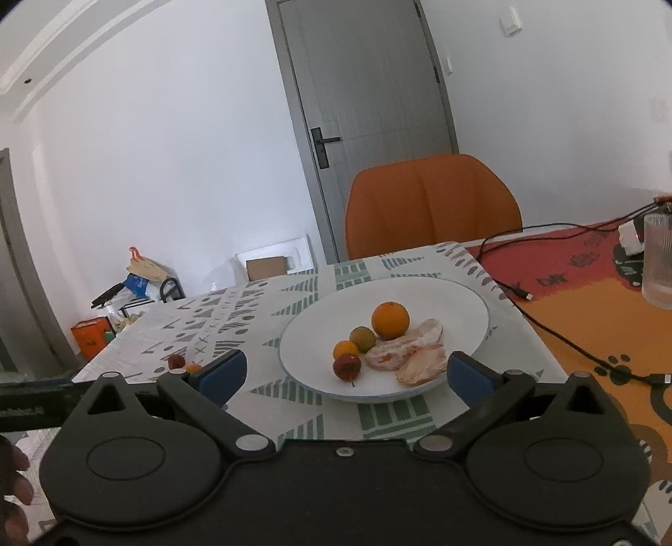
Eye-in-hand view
(1) I want to know how far the spot at (387, 485) is from the camera. [metres] Digits only.
Solution: 0.05
(2) Need depth of the spot at (347, 376) from the camera. [metres] Digits only.
Solution: 0.27
(3) Between the spot at (485, 150) and the spot at (166, 233), which is at greater depth?
Solution: spot at (166, 233)
